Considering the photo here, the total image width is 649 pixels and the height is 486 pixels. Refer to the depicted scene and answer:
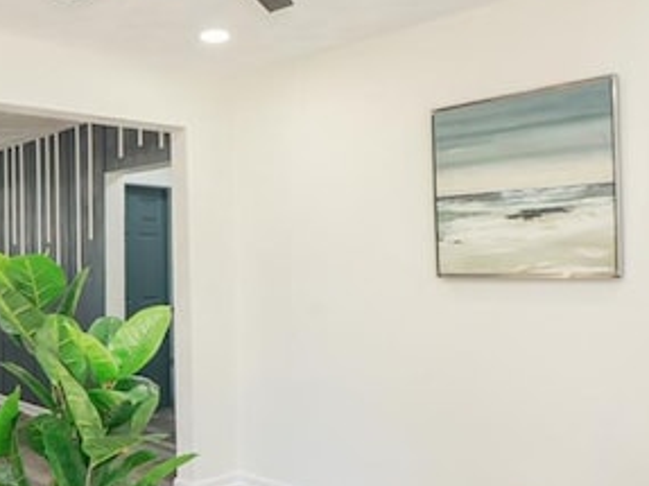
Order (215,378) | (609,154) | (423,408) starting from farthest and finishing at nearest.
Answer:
(215,378) → (423,408) → (609,154)

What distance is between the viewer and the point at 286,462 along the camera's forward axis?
4.31m

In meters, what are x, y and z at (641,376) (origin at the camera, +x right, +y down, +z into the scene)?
(1.20, 0.53, 3.13)

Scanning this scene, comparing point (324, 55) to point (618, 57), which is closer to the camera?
point (618, 57)

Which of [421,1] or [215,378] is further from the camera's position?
[215,378]

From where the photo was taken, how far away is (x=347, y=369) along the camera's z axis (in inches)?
158

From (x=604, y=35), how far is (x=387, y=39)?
1.04 meters

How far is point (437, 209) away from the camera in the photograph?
3653mm

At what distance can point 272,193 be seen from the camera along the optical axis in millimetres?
4382

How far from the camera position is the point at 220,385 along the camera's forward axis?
14.7ft

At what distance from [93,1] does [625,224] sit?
2.36 meters

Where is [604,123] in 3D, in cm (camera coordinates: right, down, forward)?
(106, -46, 316)

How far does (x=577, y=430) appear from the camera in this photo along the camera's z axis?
327cm

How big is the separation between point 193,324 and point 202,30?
1.72 m

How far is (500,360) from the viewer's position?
3489 mm

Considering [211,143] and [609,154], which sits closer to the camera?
[609,154]

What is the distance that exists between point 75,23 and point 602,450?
296 centimetres

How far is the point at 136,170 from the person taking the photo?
5.32 metres

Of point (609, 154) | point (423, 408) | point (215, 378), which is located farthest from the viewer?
point (215, 378)

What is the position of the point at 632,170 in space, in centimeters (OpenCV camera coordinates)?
(115, -27, 313)

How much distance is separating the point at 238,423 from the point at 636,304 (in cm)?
242

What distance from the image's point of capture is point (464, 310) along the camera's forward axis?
3596 millimetres

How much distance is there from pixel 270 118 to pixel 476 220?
1.47m
